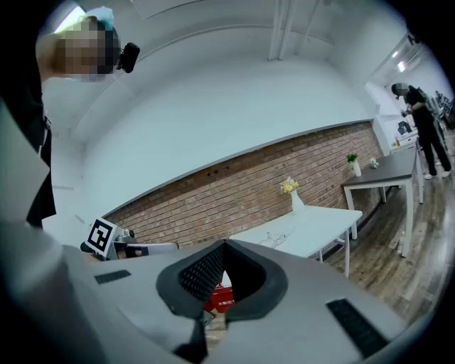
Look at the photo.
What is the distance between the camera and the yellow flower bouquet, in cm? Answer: Close to 75.7 centimeters.
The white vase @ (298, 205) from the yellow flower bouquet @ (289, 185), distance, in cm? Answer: About 18.9 centimeters.
